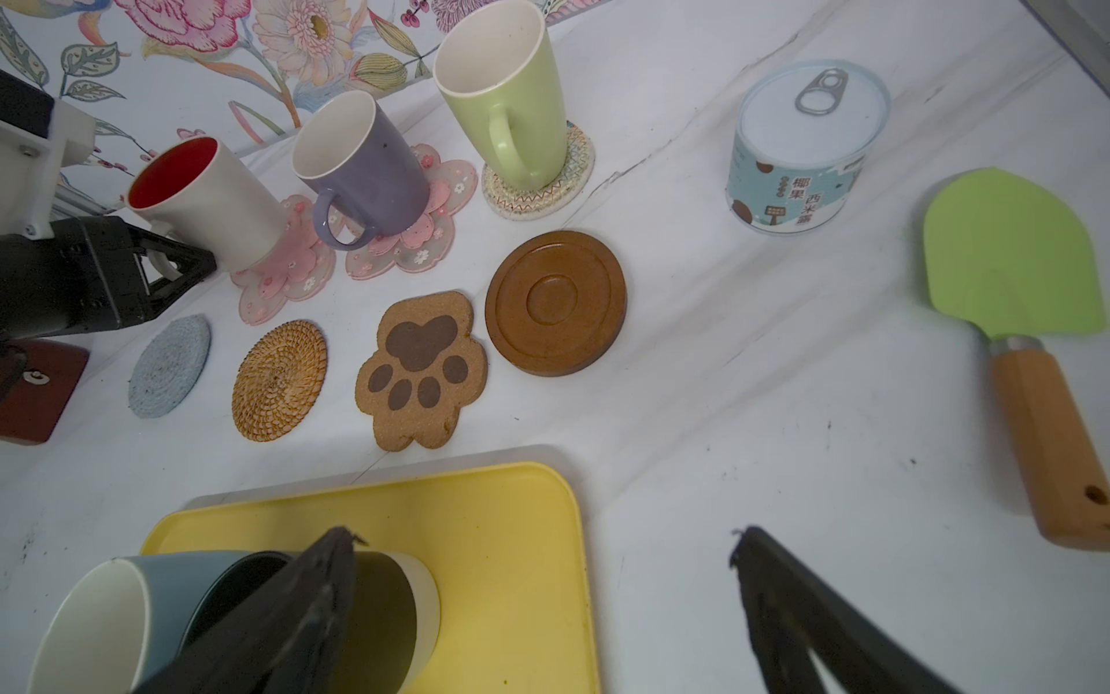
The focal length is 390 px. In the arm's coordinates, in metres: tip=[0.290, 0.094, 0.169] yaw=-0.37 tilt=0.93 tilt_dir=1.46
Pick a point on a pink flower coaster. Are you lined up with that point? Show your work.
Pink flower coaster: at (291, 276)
Going straight down, the gripper lands at: (621, 528)
Error right in the picture: about -0.325 m
Error up in the picture: about 0.225 m
Picture right, in the arm's axes = (cos(yaw), sin(yaw)) = (cos(-0.37), sin(-0.37)) = (0.932, -0.362)
Picture up, in the arm's axes = (-sin(yaw), cos(yaw)) = (0.362, 0.932)
Move = error right * picture right + error up * picture up = -0.325 * (0.932, -0.362) + 0.225 * (0.362, 0.932) = (-0.221, 0.327) m
Goal = tip + move = (0.290, 0.094) + (-0.221, 0.327) = (0.069, 0.421) m
Length of the move = sqrt((-0.221)^2 + 0.327^2) = 0.395 m
Lined up (within 0.02 m)? 0.395 >= 0.02, so no
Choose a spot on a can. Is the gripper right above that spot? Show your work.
Can: at (811, 121)
Going straight down, the gripper lands at: (621, 528)
Error right in the picture: about 0.133 m
Error up in the picture: about 0.195 m
Picture right, in the arm's axes = (cos(yaw), sin(yaw)) = (cos(-0.37), sin(-0.37)) = (0.932, -0.362)
Picture up, in the arm's axes = (-sin(yaw), cos(yaw)) = (0.362, 0.932)
Move = error right * picture right + error up * picture up = 0.133 * (0.932, -0.362) + 0.195 * (0.362, 0.932) = (0.195, 0.134) m
Goal = tip + move = (0.290, 0.094) + (0.195, 0.134) = (0.485, 0.228) m
Length of the move = sqrt(0.195^2 + 0.134^2) = 0.237 m
Lined up (within 0.02 m)? 0.237 >= 0.02, so no
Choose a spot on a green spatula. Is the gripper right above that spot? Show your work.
Green spatula: at (984, 239)
Going straight down, the gripper lands at: (621, 528)
Error right in the picture: about 0.217 m
Error up in the picture: about 0.137 m
Picture right, in the arm's axes = (cos(yaw), sin(yaw)) = (cos(-0.37), sin(-0.37)) = (0.932, -0.362)
Picture up, in the arm's axes = (-sin(yaw), cos(yaw)) = (0.362, 0.932)
Move = error right * picture right + error up * picture up = 0.217 * (0.932, -0.362) + 0.137 * (0.362, 0.932) = (0.252, 0.049) m
Goal = tip + move = (0.290, 0.094) + (0.252, 0.049) = (0.542, 0.143) m
Length of the move = sqrt(0.252^2 + 0.049^2) = 0.257 m
Lined up (within 0.02 m)? 0.257 >= 0.02, so no
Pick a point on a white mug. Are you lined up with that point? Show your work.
White mug: at (202, 200)
Going straight down, the gripper lands at: (621, 528)
Error right in the picture: about -0.293 m
Error up in the picture: about 0.221 m
Picture right, in the arm's axes = (cos(yaw), sin(yaw)) = (cos(-0.37), sin(-0.37)) = (0.932, -0.362)
Picture up, in the arm's axes = (-sin(yaw), cos(yaw)) = (0.362, 0.932)
Move = error right * picture right + error up * picture up = -0.293 * (0.932, -0.362) + 0.221 * (0.362, 0.932) = (-0.193, 0.312) m
Goal = tip + move = (0.290, 0.094) + (-0.193, 0.312) = (0.097, 0.406) m
Length of the move = sqrt((-0.193)^2 + 0.312^2) = 0.367 m
Lined up (within 0.02 m)? 0.367 >= 0.02, so no
